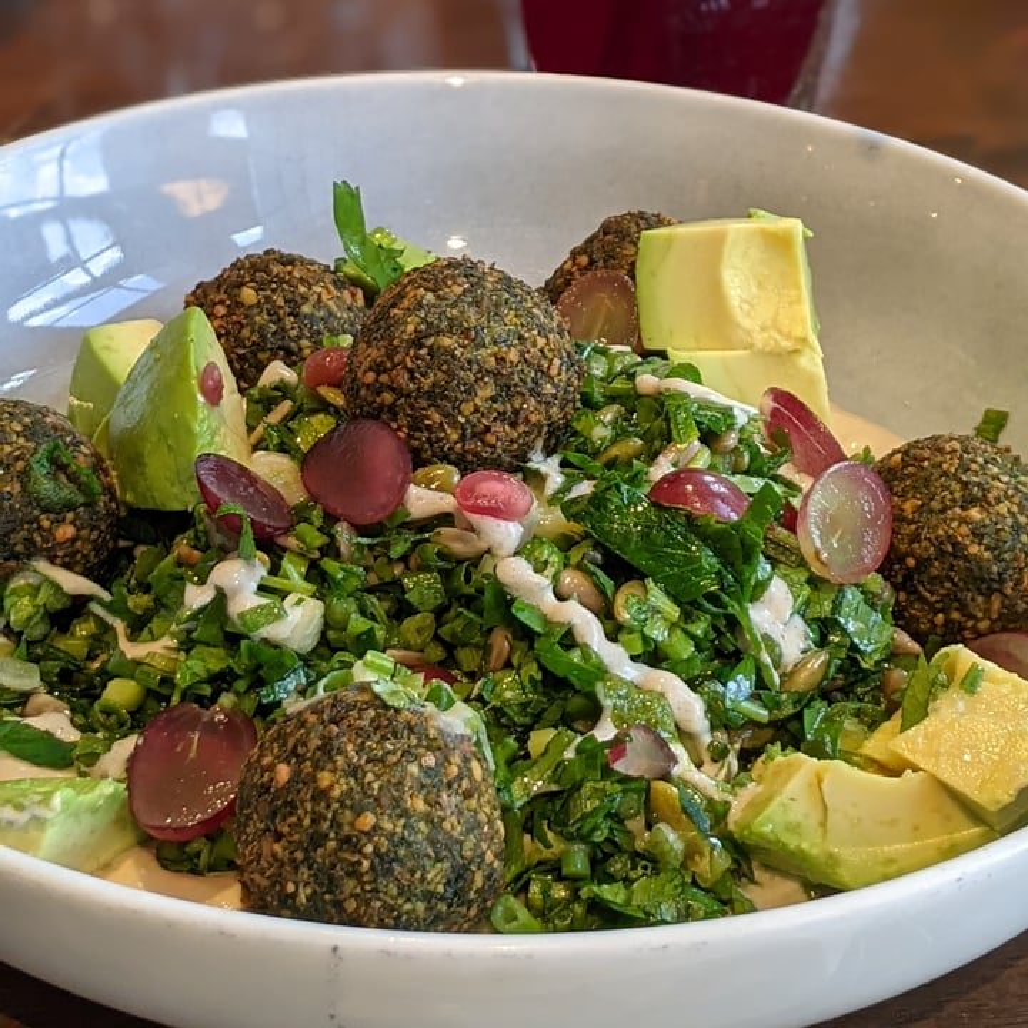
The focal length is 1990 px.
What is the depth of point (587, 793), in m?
0.31
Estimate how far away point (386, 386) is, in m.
0.33
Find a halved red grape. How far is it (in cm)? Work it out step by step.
Pixel: (187, 770)
Edges: (149, 834), (224, 707)
Size in pixels = √((224 − 149)² + (834 − 707)²) = 147 px
True size ≈ 2.3 cm
Distance = focal length × true size ÷ size in pixels = 1990 × 2.3 ÷ 147 = 31.1 cm
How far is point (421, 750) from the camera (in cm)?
28.5
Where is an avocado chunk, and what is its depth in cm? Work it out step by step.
Pixel: (848, 820)
Edges: (731, 811), (994, 831)
Size in pixels = √((994 − 731)² + (831 − 811)²) = 264 px
True size ≈ 4.0 cm
Distance = focal length × true size ÷ size in pixels = 1990 × 4.0 ÷ 264 = 30.2 cm
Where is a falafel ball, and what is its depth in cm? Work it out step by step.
Pixel: (369, 818)
Edges: (240, 784), (500, 853)
Size in pixels = √((500 − 240)² + (853 − 784)²) = 269 px
True size ≈ 3.8 cm
Distance = focal length × true size ÷ size in pixels = 1990 × 3.8 ÷ 269 = 28.1 cm
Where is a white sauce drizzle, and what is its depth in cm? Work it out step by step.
Pixel: (610, 651)
Edges: (499, 560), (716, 785)
Size in pixels = √((716 − 499)² + (785 − 560)²) = 313 px
True size ≈ 5.0 cm
Distance = focal length × true size ÷ size in pixels = 1990 × 5.0 ÷ 313 = 31.8 cm
